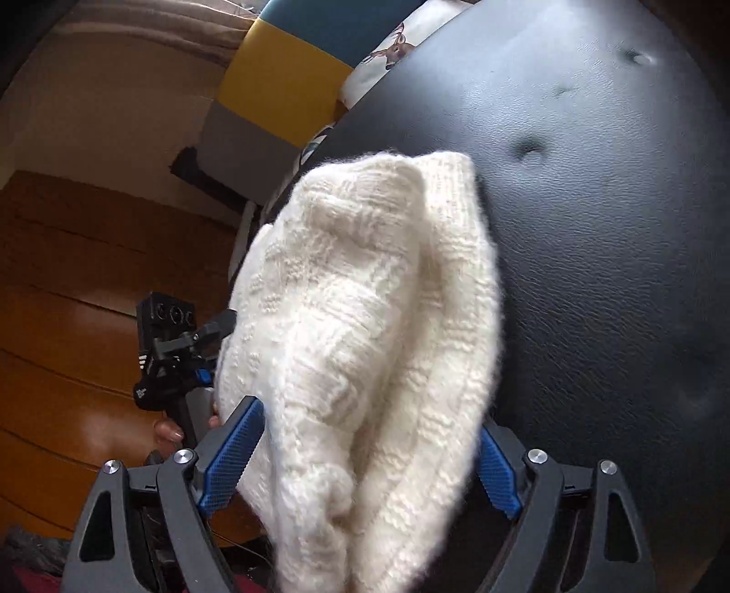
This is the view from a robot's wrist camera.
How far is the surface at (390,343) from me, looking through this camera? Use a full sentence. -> The distance between the lens and the surface at (390,343) is 10.9cm.
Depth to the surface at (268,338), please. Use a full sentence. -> Along the camera's viewing axis, the surface at (268,338) is 13.0cm out.
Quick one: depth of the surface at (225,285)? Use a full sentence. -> The depth of the surface at (225,285) is 150.1cm.
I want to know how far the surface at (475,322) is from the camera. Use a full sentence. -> From the lens, the surface at (475,322) is about 10.5cm away.
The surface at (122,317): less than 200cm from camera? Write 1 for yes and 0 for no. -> 1
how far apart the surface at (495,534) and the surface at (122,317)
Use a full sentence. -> The estimated distance from the surface at (122,317) to the surface at (495,534) is 155.8cm.
